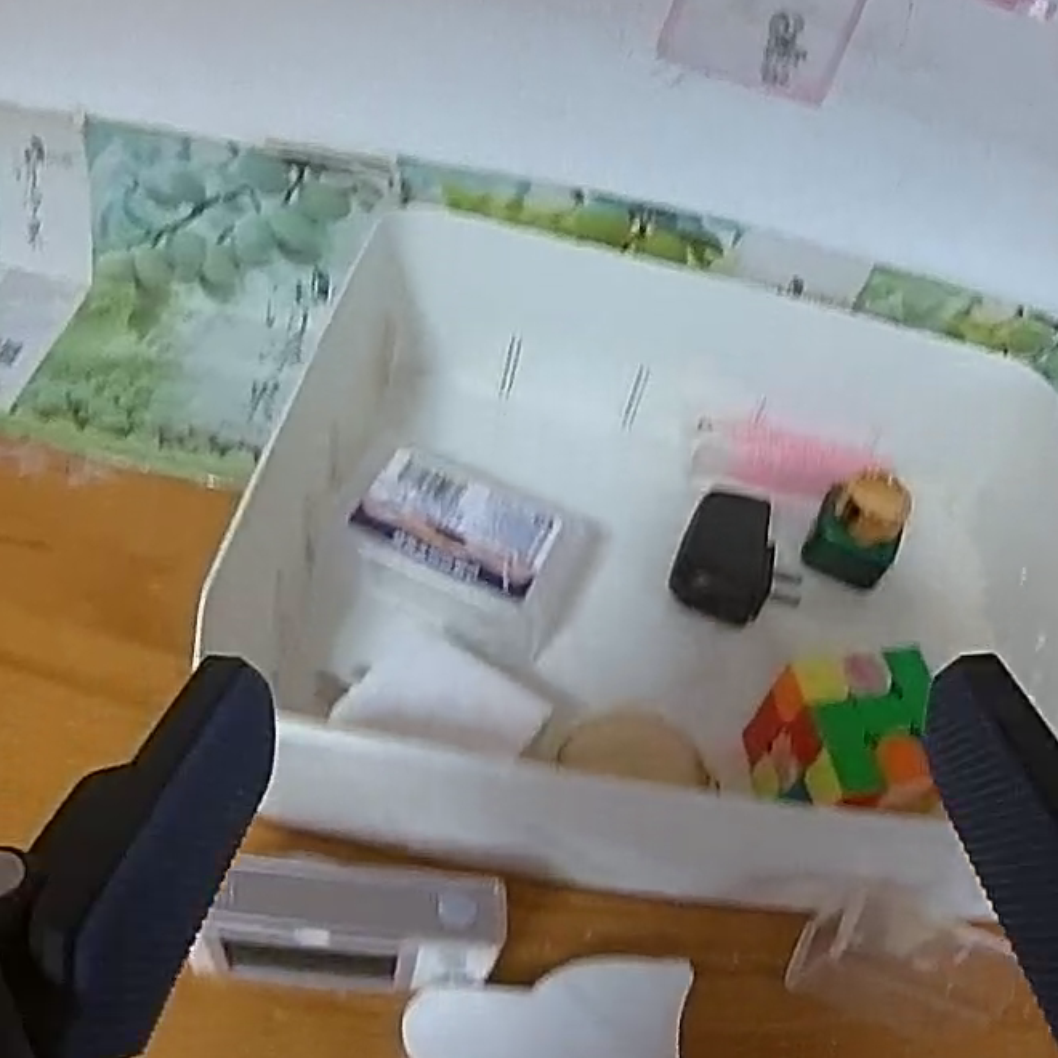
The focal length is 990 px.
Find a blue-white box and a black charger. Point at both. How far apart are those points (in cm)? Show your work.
Blue-white box: at (468, 541), depth ≈ 35.0 cm
Black charger: at (725, 573), depth ≈ 38.2 cm
Offset across the image ≈ 9.8 cm
Depth offset = 38.2 - 35.0 = 3.2 cm
Straight-line distance = √(offset across the image² + depth offset²) = √(9.8² + 3.2²) = 10.3 cm
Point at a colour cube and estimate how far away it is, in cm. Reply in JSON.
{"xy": [837, 725], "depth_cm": 30.1}
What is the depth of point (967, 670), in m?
0.104
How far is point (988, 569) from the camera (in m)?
0.434
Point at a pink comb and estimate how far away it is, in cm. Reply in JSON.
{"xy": [781, 452], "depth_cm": 44.4}
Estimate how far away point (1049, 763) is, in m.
0.086
